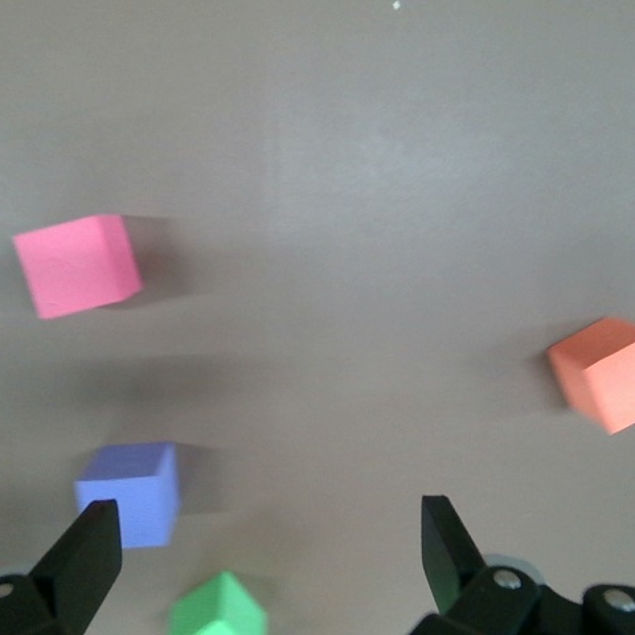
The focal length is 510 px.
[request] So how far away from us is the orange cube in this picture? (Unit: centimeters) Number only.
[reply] 38.7
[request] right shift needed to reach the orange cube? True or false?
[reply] true
